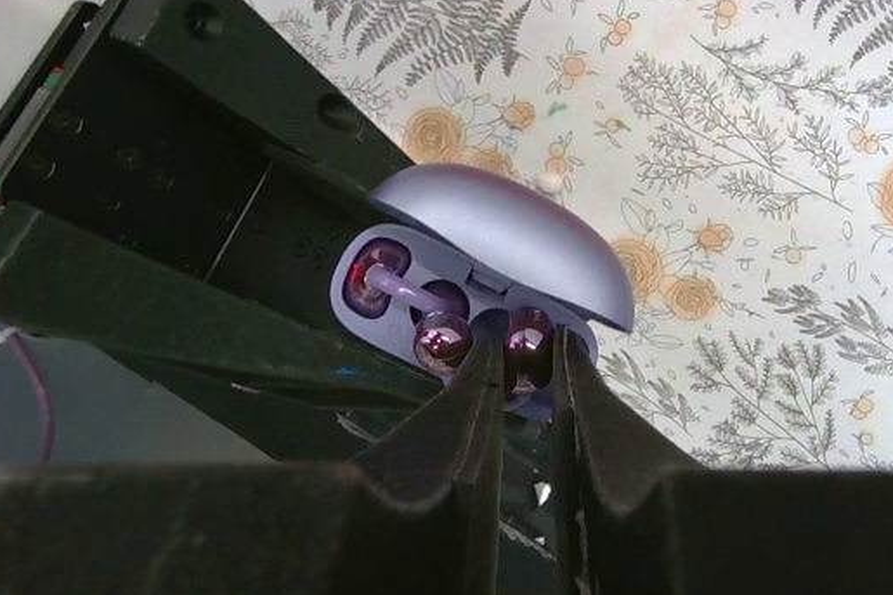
Longest visible extent of the lid at pixel column 503, row 224? No need to be exact. Physically, the lid at pixel column 503, row 224 is about 5 centimeters in length.
Is the breadth of the lid at pixel column 503, row 224 smaller than 5 centimeters? (Y/N) Y
camera to the lid at pixel column 503, row 224 distance pls
No need to be exact. The camera is separated from the lid at pixel column 503, row 224 by 13 centimeters.
